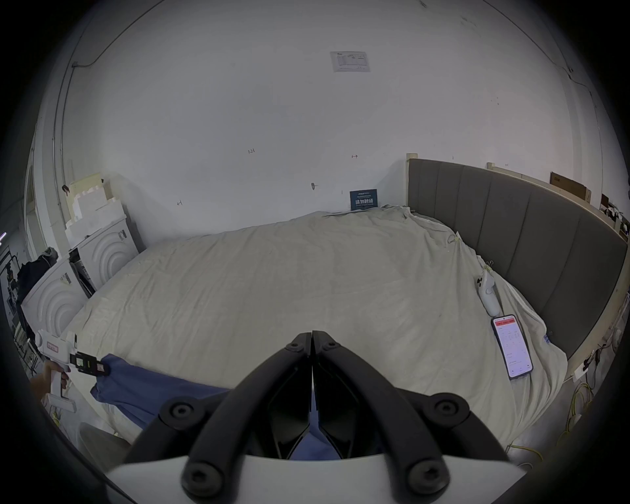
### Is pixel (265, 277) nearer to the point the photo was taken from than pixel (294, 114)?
yes

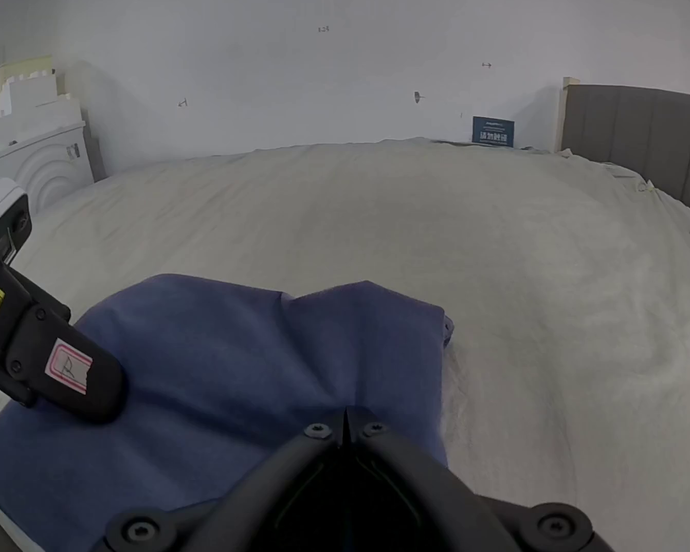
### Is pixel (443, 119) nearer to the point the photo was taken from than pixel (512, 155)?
no

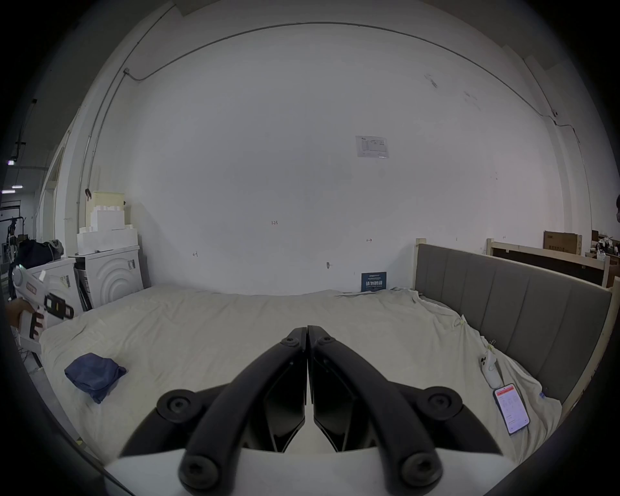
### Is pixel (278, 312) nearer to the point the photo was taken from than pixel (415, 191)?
yes

